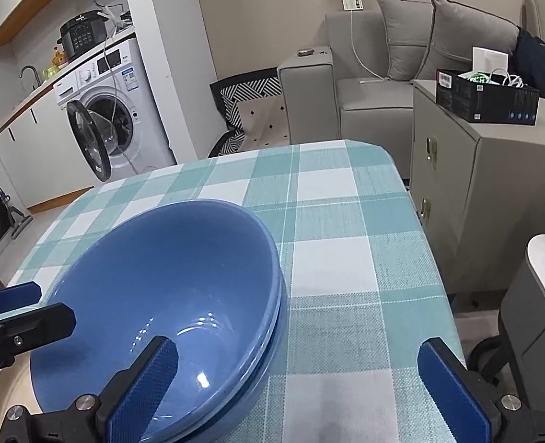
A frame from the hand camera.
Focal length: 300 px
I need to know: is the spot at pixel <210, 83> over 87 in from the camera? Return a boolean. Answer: False
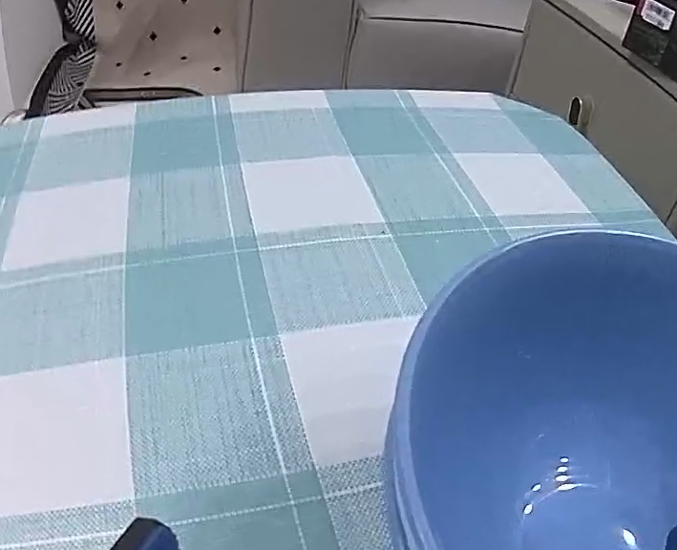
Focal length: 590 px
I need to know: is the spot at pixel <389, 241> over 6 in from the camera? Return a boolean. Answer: True
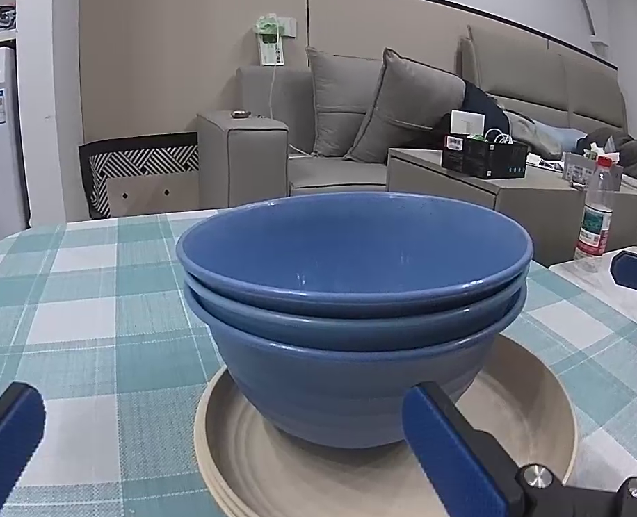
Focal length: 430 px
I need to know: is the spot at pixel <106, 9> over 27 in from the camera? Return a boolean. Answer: True
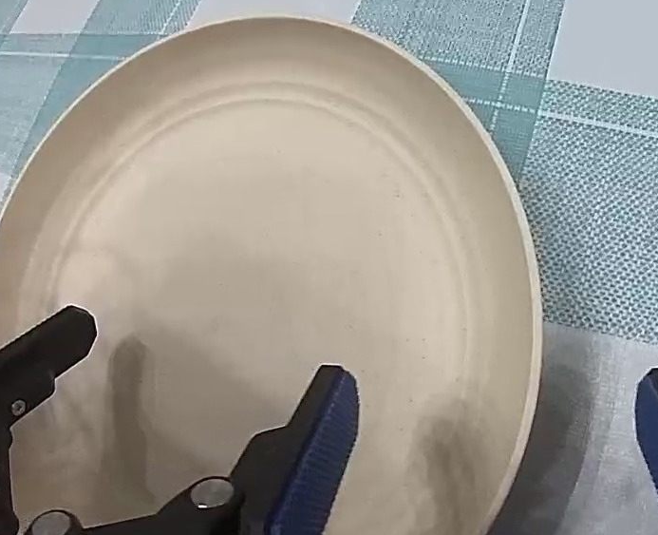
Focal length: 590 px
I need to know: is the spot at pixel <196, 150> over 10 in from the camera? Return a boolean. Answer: False
